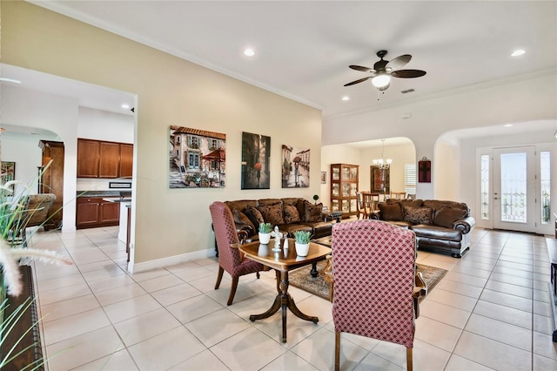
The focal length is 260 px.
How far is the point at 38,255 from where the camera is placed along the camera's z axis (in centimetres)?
58

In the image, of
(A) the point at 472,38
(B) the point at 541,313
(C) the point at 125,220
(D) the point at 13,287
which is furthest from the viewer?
(C) the point at 125,220

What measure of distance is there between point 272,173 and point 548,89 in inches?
209

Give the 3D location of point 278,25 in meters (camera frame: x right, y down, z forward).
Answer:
(-0.01, -2.16, 3.46)

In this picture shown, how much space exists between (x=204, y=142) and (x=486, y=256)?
566cm

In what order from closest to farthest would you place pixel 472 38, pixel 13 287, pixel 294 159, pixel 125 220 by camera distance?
pixel 13 287
pixel 472 38
pixel 125 220
pixel 294 159

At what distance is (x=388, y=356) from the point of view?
6.94 feet

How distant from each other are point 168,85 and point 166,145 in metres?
0.96

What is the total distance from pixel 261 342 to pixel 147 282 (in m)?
2.04

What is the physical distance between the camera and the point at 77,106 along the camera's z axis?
240 inches

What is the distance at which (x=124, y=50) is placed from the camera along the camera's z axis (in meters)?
3.72

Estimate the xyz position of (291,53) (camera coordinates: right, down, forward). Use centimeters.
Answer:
(22, -216, 419)

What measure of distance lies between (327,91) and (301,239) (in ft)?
14.3

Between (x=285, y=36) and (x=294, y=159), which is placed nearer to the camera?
(x=285, y=36)

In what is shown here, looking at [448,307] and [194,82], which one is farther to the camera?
[194,82]

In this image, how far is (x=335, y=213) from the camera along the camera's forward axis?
20.0 ft

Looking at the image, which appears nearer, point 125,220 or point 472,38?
point 472,38

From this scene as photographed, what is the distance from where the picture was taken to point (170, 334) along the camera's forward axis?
235cm

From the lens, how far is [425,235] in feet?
16.8

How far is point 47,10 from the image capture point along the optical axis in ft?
10.3

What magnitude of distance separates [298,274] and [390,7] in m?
3.69

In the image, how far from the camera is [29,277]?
1.97 m

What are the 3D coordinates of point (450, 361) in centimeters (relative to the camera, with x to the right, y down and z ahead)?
(137, 141, 204)
